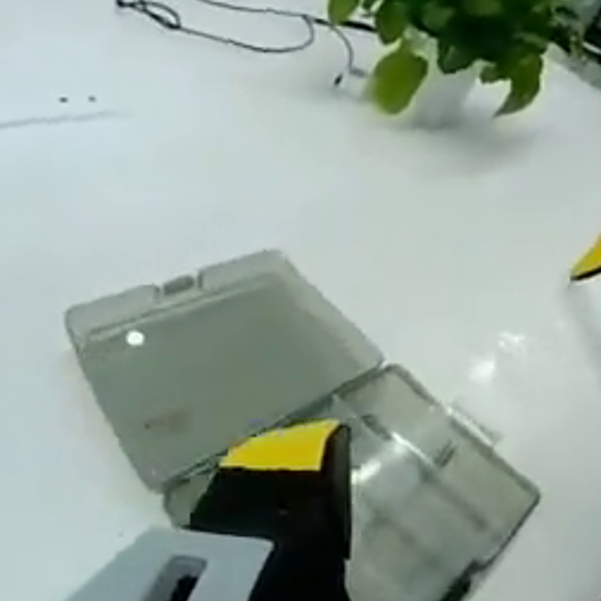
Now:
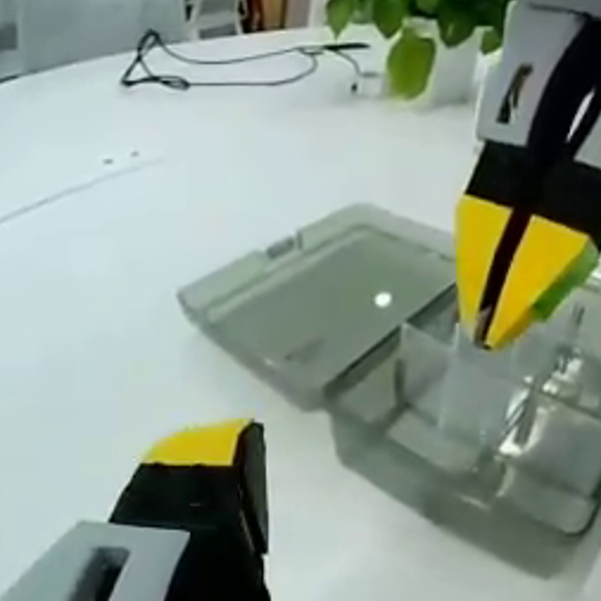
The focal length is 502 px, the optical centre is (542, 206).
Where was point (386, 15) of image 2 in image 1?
[388, 20]
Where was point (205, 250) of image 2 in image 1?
[117, 247]
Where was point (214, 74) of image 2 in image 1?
[208, 20]
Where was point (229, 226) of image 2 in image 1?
[148, 225]
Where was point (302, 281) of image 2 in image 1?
[189, 332]
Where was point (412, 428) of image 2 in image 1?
hidden
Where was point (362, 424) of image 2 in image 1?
hidden
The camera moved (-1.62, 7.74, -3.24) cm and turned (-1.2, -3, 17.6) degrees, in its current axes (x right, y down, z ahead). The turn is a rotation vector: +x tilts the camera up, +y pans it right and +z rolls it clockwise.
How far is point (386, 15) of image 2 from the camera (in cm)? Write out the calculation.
Same point in image 1: (388, 20)
Lens distortion: too large to triangulate
Estimated depth ~ 63.5 cm
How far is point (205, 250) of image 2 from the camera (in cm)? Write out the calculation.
Same point in image 1: (117, 247)
Lens distortion: too large to triangulate
Estimated depth ~ 30.3 cm
